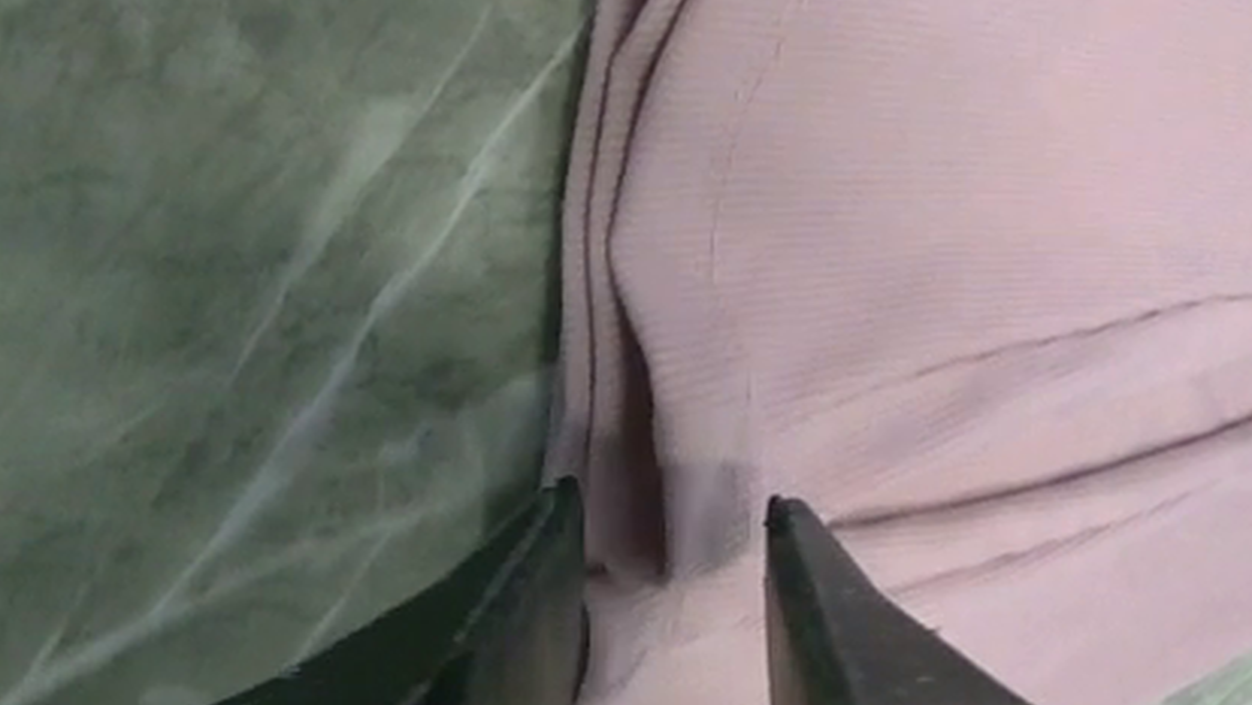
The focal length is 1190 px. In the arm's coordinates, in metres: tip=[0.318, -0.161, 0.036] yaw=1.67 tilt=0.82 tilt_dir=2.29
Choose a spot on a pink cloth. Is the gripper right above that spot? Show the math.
Pink cloth: at (1150, 246)
Going straight down, the gripper lands at: (602, 471)
Error right in the picture ≈ 0.125 m
Error up in the picture ≈ 0.007 m
Picture right, in the arm's axes = (cos(yaw), sin(yaw)) = (cos(1.67), sin(1.67)) = (-0.099, 0.995)
Picture up, in the arm's axes = (-sin(yaw), cos(yaw)) = (-0.995, -0.099)
Move = error right × picture right + error up × picture up = 0.125 × (-0.099, 0.995) + 0.007 × (-0.995, -0.099) = (-0.019, 0.124) m
Goal = tip + move = (0.318, -0.161) + (-0.019, 0.124) = (0.299, -0.037) m
Distance to move = √((-0.019)² + 0.124²) = 0.125 m
Lined up (within 0.02 m)? 0.125 ≥ 0.02, so no
